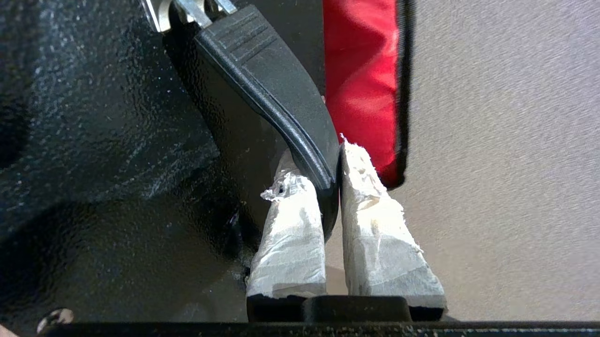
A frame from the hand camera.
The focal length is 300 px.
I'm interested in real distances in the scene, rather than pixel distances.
> Tell me how far it is between the point at (138, 210) and the point at (378, 110).
0.206m
> How do the point at (439, 85) and the point at (479, 18) compare, which is closer to the camera?
the point at (479, 18)
> What distance is there between the point at (516, 78) and the point at (571, 175)?
0.086m
